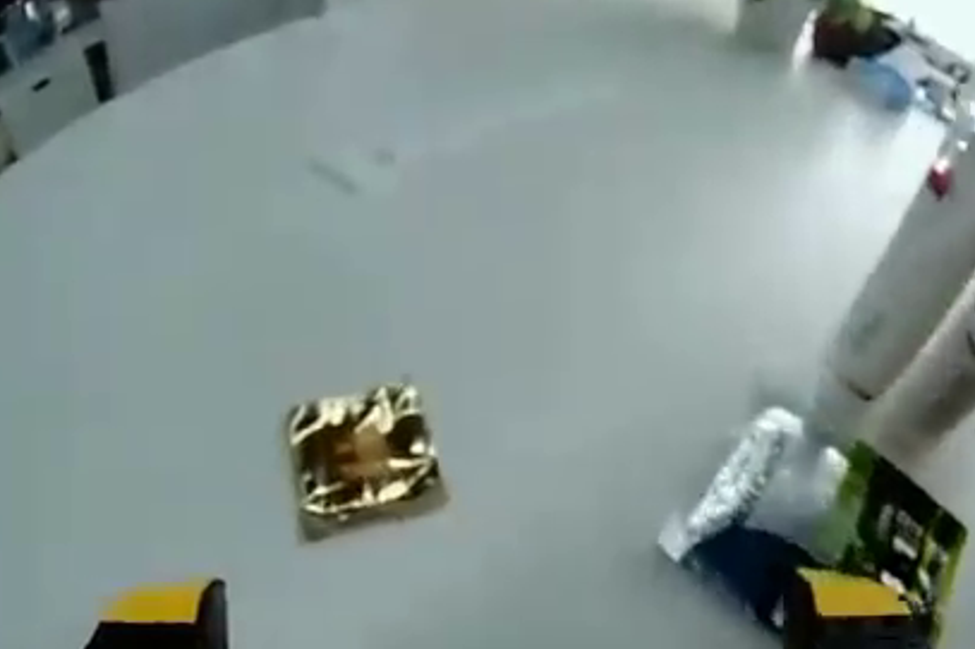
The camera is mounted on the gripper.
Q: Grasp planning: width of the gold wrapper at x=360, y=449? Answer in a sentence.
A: A gripper closing on the gold wrapper at x=360, y=449 needs an opening of about 6.3 centimeters.
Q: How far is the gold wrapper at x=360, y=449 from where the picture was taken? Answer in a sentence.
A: The gold wrapper at x=360, y=449 appears at a camera distance of 21.4 centimeters.
